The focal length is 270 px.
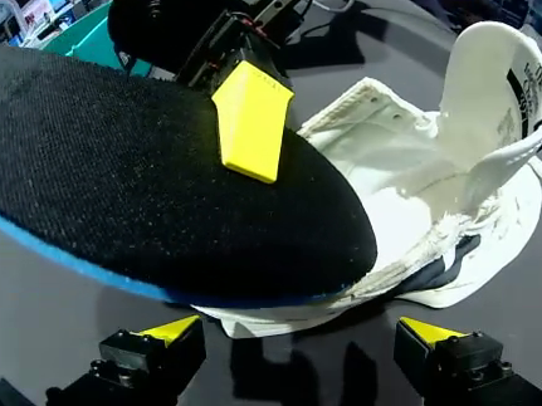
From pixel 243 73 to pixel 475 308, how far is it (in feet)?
0.725

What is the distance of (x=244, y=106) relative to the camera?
8.3 cm

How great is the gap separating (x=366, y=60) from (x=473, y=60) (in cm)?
29.1

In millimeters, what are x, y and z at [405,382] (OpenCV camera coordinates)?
(90, 125, 136)

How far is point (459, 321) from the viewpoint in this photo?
0.489 feet

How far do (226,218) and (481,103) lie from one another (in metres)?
0.115

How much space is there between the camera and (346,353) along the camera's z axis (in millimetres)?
156

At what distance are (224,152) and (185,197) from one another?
0.022 m

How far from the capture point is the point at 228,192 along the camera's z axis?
0.076 metres

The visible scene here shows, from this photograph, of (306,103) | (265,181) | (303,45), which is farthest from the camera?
(303,45)

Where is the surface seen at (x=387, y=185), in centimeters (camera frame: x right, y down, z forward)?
(7.5, -1.2, 16.0)

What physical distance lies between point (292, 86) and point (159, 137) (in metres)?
0.271

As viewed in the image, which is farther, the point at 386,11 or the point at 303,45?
the point at 386,11

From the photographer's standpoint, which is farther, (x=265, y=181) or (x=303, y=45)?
(x=303, y=45)

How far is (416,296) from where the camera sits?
15.6 centimetres

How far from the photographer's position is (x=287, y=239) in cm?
8.1

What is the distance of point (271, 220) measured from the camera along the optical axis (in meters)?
0.081

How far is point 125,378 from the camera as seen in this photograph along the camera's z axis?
5.5 cm

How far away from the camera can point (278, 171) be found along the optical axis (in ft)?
0.313

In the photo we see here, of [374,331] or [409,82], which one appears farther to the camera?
[409,82]

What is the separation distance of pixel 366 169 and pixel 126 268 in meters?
0.137

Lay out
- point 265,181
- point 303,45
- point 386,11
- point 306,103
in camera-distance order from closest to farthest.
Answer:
point 265,181 < point 306,103 < point 303,45 < point 386,11

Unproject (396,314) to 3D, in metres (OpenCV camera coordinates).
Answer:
(0.088, 0.080, 0.163)
